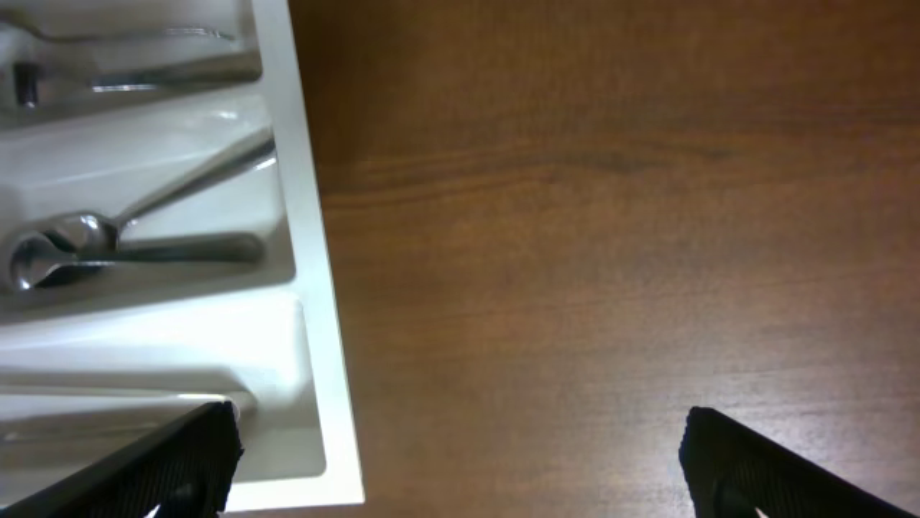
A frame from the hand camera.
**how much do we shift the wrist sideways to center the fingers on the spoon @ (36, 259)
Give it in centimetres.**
About 27.5 cm to the left.

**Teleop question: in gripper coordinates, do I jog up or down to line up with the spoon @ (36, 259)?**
Move the gripper down.

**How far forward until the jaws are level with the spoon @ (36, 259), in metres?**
Around 0.199 m to go.

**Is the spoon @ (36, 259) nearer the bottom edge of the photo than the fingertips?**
No.

